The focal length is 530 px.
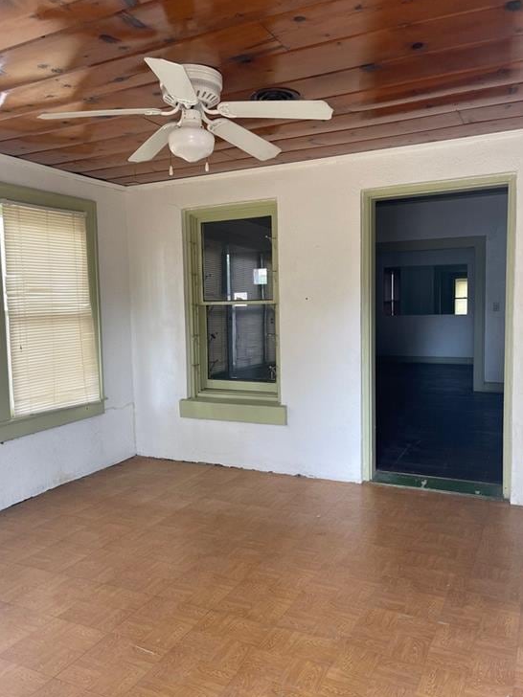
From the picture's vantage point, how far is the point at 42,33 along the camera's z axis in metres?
2.03

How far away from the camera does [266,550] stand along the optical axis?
9.79 feet

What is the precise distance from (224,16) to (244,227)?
2588 mm

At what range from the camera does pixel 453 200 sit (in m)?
7.53

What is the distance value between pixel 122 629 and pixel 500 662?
1.55m

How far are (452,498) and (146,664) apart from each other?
2.42 meters

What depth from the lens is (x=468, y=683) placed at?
191cm

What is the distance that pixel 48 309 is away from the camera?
396cm

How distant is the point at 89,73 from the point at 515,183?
2.66 m

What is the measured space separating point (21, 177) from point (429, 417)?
4783mm

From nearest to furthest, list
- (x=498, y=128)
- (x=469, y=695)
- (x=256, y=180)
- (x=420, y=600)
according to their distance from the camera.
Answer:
1. (x=469, y=695)
2. (x=420, y=600)
3. (x=498, y=128)
4. (x=256, y=180)

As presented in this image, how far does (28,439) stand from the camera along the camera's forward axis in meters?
3.85

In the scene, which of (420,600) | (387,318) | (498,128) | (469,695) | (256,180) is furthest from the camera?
(387,318)

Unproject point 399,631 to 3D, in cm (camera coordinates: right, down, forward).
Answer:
(58, 120, 222)

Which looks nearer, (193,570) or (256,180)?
(193,570)

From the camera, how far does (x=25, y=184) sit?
3.80 meters

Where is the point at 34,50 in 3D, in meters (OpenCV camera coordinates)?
(-0.93, -1.22, 2.14)

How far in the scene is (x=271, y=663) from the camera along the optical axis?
2045mm

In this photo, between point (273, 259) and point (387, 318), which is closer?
point (273, 259)

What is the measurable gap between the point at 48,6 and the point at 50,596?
254 cm

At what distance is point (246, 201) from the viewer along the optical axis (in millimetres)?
4281

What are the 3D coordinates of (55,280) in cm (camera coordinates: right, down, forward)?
(-158, -52, 402)

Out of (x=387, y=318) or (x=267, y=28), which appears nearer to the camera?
(x=267, y=28)
